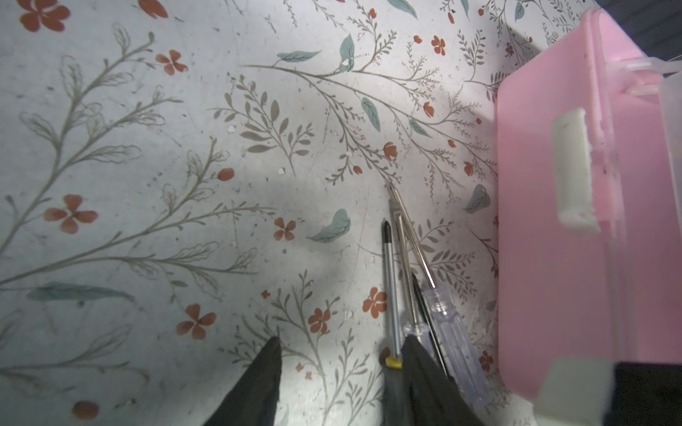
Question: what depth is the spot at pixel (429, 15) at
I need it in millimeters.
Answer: 202 mm.

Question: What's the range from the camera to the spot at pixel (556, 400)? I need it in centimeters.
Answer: 8.3 cm.

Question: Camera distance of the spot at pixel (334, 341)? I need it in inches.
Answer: 5.2 in.

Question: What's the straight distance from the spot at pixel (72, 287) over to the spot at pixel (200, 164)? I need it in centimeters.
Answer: 6.4 cm.

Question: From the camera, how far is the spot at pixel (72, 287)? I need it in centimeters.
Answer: 9.1 cm.

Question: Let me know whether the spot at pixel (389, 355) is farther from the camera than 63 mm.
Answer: Yes.

